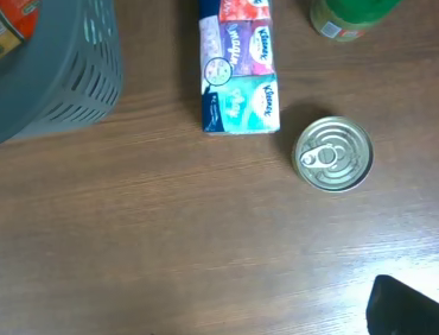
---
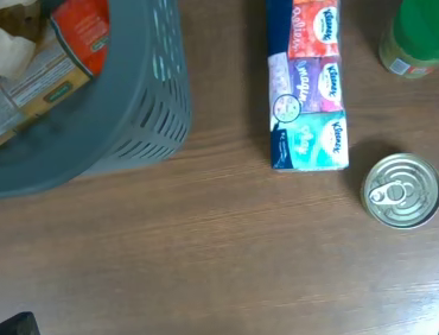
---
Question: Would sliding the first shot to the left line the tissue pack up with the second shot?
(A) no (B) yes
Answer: A

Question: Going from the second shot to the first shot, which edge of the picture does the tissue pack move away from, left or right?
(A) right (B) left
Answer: A

